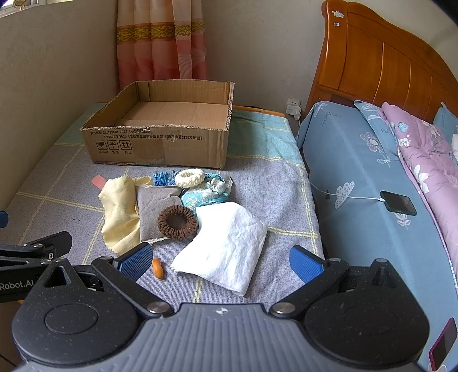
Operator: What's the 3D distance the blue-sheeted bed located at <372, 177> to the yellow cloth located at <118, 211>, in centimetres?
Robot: 70.3 centimetres
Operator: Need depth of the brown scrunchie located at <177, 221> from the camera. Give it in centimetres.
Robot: 25.9 centimetres
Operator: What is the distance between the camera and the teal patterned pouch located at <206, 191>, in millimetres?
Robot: 276 millimetres
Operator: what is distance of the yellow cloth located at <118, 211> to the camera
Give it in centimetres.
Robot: 24.3 centimetres
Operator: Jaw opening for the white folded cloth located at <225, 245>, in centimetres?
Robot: 7.8 centimetres
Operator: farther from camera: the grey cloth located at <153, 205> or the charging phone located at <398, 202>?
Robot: The charging phone
